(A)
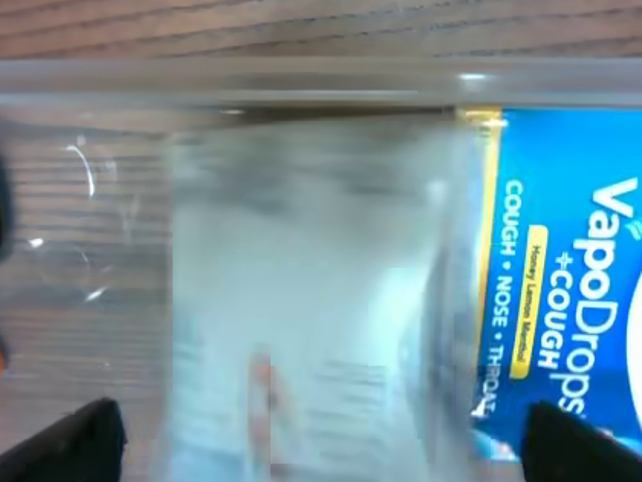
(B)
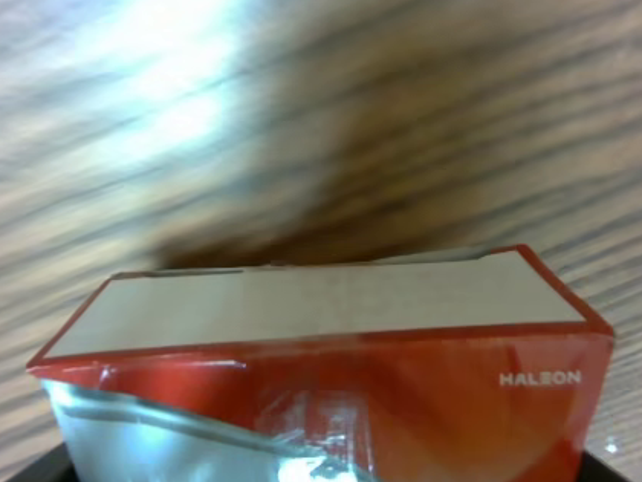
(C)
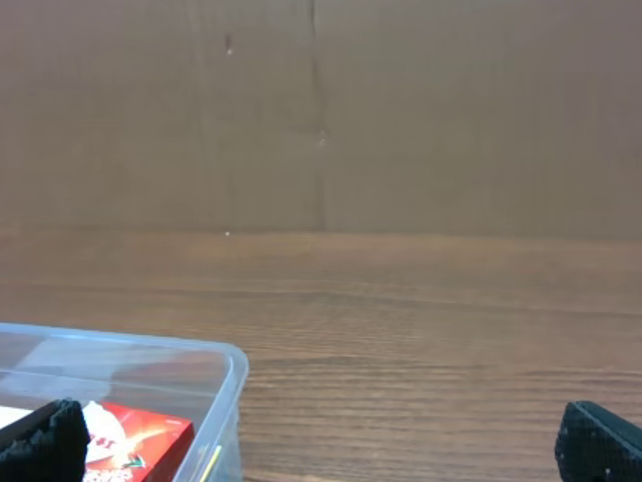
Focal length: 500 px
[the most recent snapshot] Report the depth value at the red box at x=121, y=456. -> I'd estimate 24.2 cm.
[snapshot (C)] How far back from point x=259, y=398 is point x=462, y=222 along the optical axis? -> It's 23.9 cm deeper.
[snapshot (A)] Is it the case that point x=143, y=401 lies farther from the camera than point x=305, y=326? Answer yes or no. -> yes
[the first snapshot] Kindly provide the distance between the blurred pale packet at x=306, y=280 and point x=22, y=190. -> Estimated: 11.7 cm.
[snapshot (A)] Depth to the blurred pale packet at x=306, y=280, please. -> I'd say 14.0 cm.
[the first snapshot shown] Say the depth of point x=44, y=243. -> Point x=44, y=243 sits about 18.5 cm away.
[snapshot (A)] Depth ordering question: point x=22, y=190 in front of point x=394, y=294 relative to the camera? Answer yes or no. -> no
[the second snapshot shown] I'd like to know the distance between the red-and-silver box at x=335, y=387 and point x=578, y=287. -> approx 7.3 cm
